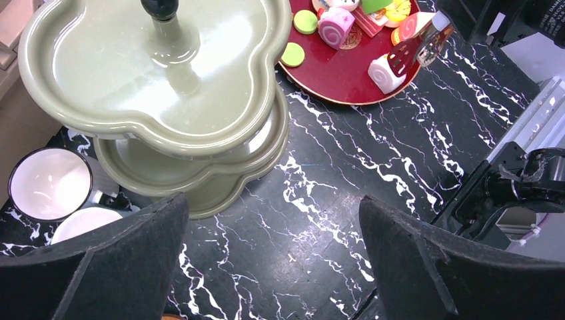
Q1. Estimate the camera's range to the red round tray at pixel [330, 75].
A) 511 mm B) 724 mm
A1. A) 511 mm

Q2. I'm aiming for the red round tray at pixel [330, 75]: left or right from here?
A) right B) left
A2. A) right

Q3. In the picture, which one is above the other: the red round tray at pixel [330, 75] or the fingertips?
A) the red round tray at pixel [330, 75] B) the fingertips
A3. A) the red round tray at pixel [330, 75]

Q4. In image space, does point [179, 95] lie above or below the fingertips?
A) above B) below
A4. A) above

